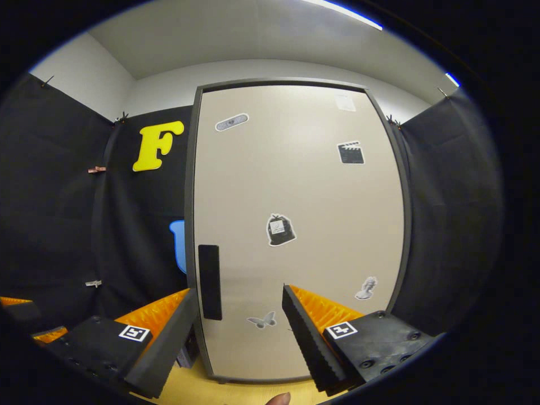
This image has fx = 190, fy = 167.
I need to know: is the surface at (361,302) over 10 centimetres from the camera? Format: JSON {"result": true}
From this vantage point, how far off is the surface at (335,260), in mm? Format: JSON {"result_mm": 260}
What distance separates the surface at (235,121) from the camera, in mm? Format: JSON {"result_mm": 291}
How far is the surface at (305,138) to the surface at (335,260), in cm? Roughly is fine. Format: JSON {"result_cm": 23}
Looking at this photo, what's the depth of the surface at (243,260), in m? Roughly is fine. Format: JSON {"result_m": 0.26}
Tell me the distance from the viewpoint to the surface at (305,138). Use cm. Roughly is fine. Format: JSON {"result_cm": 28}
